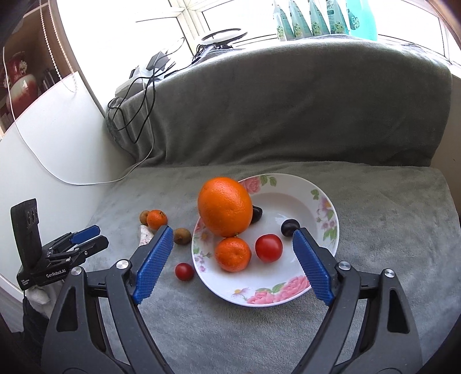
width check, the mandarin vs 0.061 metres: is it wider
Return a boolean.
false
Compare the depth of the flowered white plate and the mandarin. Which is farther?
Between the mandarin and the flowered white plate, the one that lies farther from the camera is the mandarin.
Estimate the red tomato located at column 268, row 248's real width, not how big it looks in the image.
The width across the red tomato located at column 268, row 248 works out to 0.031 metres.
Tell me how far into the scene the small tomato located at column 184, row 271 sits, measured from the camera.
The z-distance from the camera to the small tomato located at column 184, row 271 is 0.203 metres.
